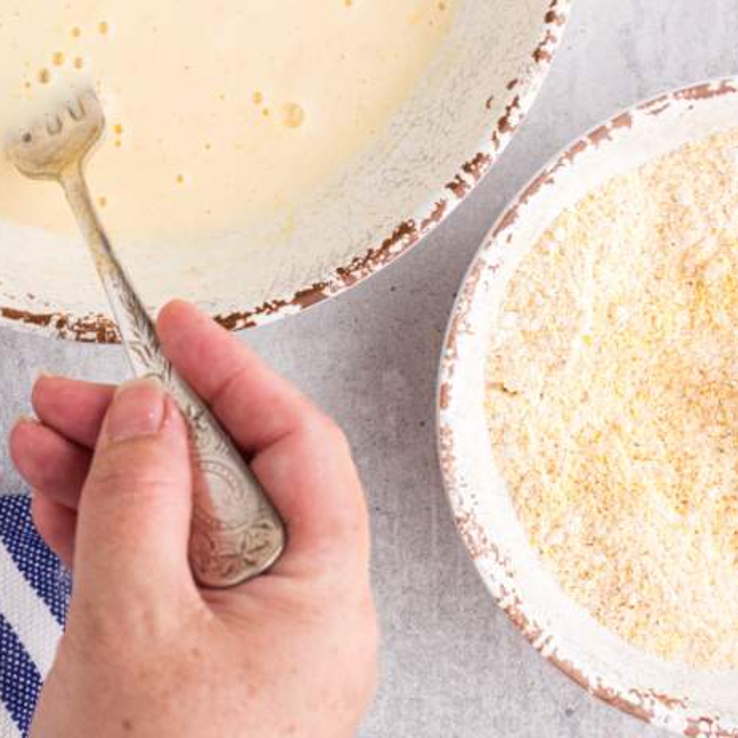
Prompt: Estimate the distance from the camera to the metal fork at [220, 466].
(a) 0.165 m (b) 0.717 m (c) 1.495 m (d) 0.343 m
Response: b

